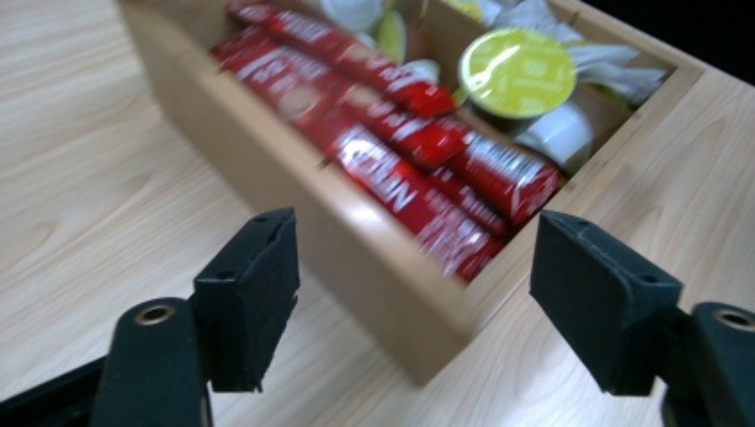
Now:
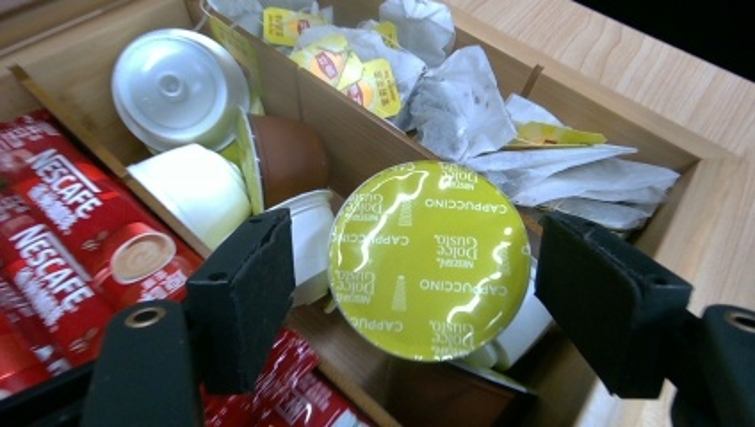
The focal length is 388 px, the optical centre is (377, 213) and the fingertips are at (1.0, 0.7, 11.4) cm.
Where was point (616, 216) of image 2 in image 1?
[623, 86]
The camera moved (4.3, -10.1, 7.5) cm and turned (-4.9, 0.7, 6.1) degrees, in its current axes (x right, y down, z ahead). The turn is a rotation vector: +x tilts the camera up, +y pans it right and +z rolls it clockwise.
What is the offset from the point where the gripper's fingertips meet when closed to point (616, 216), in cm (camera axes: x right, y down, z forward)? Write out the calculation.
In image 1: (623, 86)
Lens distortion: small
Corrected for the turn = (623, 86) rotated by (4.9, -0.7, -6.1) degrees = (608, 23)
Shift in y = 23 - 216 = -193 px
Pixels from centre = 23 - 213 = -190 px
Depth = (focal length · move down - pixels from centre · move ahead) / shift = (388 · (-10.1) - (-190) · 7.5) / (-193) = (-3918.8 - (-1425)) / (-193) = -2493.8 / (-193) = 12.9 cm
Right of the camera = (x - centre x) · depth / focal length = (616 - 377) · 12.9 / 388 = 7.9 cm
Down from the camera = (y - centre y) · depth / focal length = (216 - 213) · 12.9 / 388 = 0.1 cm
From the fingertips = (right, down, depth) - fingertips = (7.9, 0.1, 12.9) - (1.0, 0.7, 11.4) = (6.9, -0.6, 1.5) cm
Between the fingers? no
